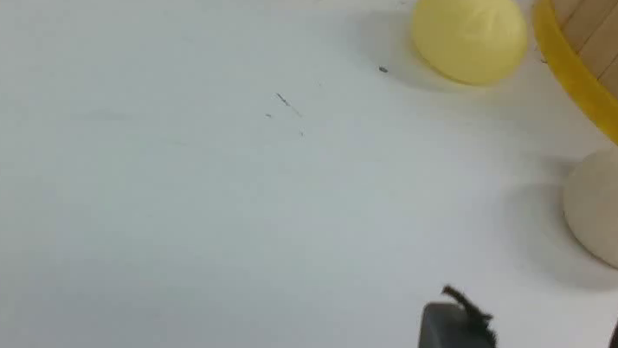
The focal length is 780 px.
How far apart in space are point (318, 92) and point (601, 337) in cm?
14.2

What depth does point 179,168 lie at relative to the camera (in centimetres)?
27.3

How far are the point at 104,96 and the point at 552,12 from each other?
0.25 m

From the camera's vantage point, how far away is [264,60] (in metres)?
0.33

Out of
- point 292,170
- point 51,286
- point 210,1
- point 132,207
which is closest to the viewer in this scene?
point 51,286

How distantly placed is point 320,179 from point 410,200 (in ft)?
0.12

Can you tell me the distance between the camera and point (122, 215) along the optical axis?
25.0 centimetres

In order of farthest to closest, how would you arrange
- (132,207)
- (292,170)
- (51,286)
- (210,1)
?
(210,1) > (292,170) > (132,207) > (51,286)

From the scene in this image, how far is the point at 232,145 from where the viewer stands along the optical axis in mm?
291

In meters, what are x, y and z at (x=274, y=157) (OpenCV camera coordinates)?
(-0.013, -0.006, 0.294)

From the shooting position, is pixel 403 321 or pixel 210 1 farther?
pixel 210 1

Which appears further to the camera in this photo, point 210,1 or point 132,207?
point 210,1

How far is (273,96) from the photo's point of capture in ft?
1.04

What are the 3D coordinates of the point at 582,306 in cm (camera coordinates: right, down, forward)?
(10.0, 4.9, 30.0)

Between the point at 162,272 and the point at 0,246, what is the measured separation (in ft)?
0.16

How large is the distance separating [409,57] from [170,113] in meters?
0.14

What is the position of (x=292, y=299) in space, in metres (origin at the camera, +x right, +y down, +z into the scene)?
(-0.005, 0.041, 0.252)

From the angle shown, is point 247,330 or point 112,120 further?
point 112,120

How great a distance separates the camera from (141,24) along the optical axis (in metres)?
0.32

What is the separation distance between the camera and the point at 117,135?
0.893 feet

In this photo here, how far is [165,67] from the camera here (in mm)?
307

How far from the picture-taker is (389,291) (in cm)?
27.1

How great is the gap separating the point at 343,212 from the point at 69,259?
10.2 cm
